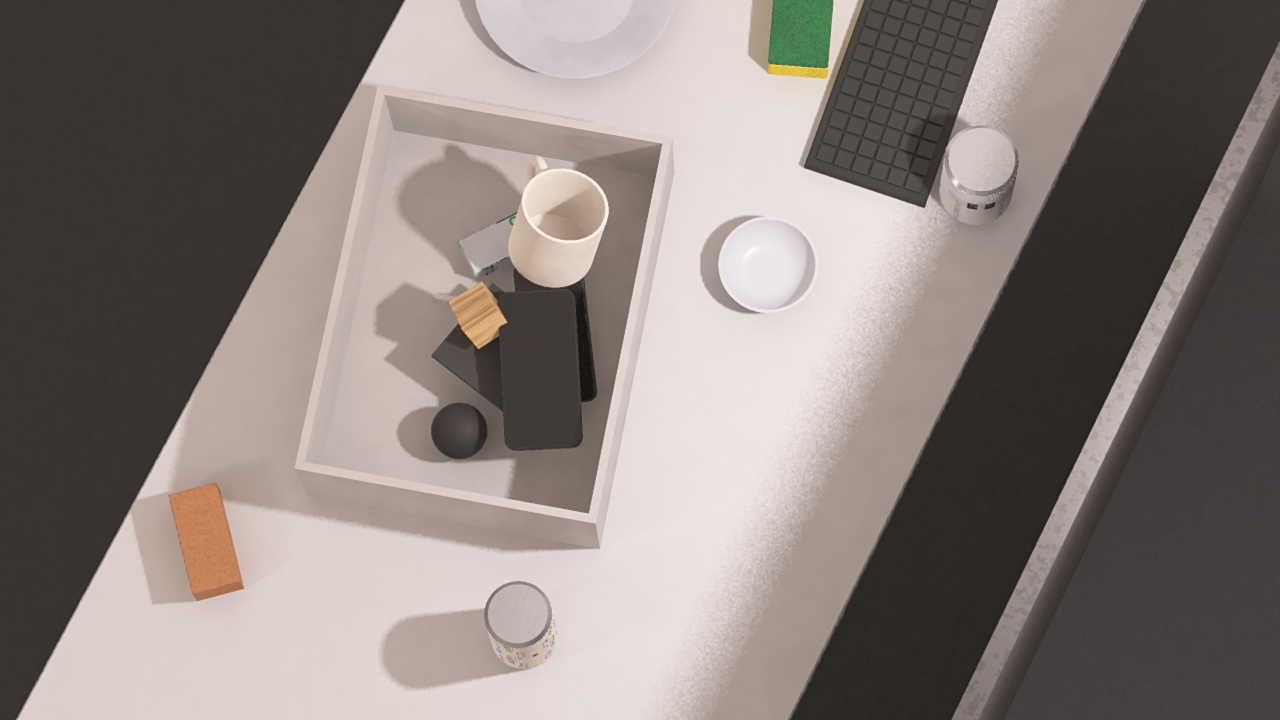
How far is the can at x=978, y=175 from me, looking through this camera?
I'd say 13.2 feet.

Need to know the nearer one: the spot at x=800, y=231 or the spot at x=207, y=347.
The nearer one is the spot at x=800, y=231.

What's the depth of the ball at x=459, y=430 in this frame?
That's 13.2 feet.

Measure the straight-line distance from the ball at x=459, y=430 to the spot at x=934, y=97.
About 2.0 feet apart.

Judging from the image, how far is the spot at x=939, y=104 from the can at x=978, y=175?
Around 0.5 feet, point to point.

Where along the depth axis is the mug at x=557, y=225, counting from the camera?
13.3 feet.

